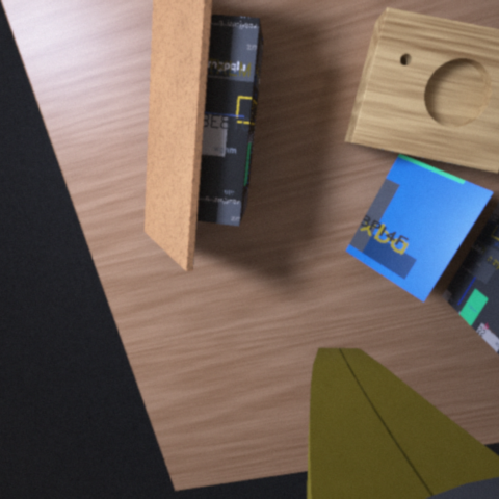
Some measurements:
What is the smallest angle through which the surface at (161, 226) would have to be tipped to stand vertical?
32°
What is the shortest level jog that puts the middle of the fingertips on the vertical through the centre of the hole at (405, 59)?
0.13 meters
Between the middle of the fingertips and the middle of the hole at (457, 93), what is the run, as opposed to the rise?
0.13 meters
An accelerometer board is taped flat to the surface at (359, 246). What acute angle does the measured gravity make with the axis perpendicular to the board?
44°
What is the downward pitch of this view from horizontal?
74°
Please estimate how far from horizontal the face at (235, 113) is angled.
0°
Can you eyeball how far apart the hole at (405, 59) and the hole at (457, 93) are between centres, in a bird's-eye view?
0.04 meters
